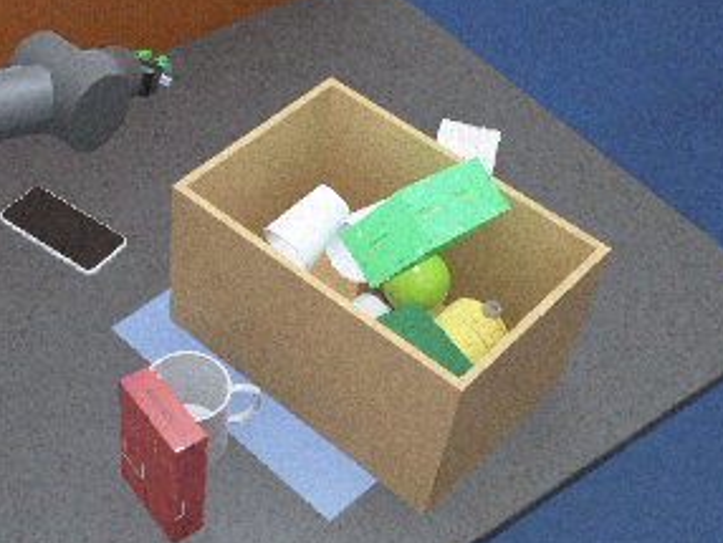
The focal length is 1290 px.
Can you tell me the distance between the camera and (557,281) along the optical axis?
1.429 m

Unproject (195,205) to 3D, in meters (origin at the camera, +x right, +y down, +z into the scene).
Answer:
(-0.173, -0.069, 1.342)

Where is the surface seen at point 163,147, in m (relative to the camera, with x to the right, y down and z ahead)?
(-0.265, -0.165, 1.710)

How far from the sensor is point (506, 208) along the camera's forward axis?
4.618 ft

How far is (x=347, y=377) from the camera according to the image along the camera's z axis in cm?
132.9

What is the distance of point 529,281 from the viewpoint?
1.457m

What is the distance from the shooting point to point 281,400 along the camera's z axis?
1.441 meters

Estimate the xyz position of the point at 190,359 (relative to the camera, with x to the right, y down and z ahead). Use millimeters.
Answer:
(-182, 95, 1371)

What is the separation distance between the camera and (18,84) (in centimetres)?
106.6

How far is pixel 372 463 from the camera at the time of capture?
1387 millimetres

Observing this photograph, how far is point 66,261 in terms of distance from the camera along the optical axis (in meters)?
1.548

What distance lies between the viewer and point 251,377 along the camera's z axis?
1.459 meters
